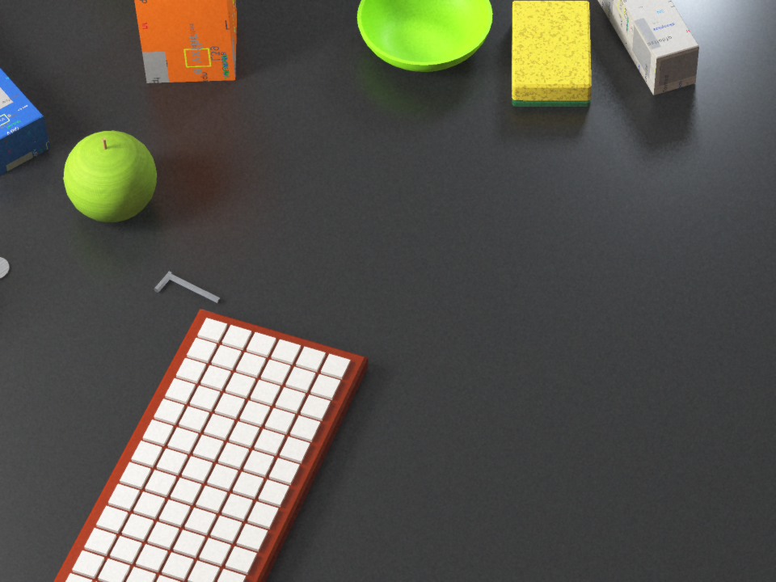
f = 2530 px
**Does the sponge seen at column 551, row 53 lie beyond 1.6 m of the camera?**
yes

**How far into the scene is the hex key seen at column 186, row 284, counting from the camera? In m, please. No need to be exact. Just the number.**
1.9

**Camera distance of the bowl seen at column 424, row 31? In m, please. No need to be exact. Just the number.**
2.0

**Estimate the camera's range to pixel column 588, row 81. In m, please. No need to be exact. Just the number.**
1.9

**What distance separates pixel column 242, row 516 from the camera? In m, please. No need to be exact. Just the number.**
1.7

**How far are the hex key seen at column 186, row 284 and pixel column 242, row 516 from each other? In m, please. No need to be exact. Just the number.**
0.2

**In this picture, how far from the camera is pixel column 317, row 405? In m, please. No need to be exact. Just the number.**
1.8

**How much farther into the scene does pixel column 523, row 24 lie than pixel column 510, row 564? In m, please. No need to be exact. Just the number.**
0.3

